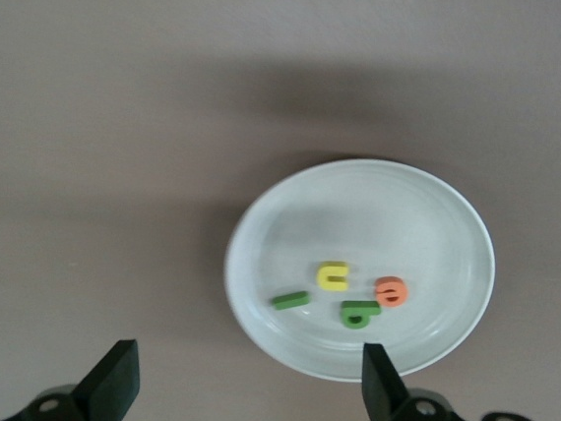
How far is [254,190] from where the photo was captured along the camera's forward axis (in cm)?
29.3

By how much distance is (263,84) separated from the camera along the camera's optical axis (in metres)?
0.26

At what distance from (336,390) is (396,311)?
0.365ft

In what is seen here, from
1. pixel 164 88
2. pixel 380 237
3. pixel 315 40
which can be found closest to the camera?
pixel 315 40

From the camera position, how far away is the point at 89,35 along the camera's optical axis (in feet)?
0.85

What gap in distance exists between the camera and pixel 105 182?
30.3cm

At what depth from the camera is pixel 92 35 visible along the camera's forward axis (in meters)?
0.26

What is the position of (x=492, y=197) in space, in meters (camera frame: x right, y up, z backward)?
(0.154, 0.010, -0.276)

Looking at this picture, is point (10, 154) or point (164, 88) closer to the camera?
point (164, 88)

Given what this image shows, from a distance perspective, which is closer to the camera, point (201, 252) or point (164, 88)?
point (164, 88)

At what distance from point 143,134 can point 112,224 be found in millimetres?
86

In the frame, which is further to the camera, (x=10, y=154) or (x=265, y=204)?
(x=10, y=154)

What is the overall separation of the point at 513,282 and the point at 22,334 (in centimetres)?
45.9

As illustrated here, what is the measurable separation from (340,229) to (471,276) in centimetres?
10.5

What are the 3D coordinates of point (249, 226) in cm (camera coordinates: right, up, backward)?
(-2.3, -1.2, -28.3)

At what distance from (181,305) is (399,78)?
259mm

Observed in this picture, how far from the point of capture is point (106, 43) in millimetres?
261

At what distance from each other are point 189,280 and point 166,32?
197 mm

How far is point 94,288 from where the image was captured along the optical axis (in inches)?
13.67

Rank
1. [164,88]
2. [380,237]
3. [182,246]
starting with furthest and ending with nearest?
[182,246]
[380,237]
[164,88]

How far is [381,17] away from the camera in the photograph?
0.779 ft

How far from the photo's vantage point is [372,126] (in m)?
0.27

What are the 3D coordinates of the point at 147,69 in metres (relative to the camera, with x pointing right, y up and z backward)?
(-0.093, 0.099, -0.265)
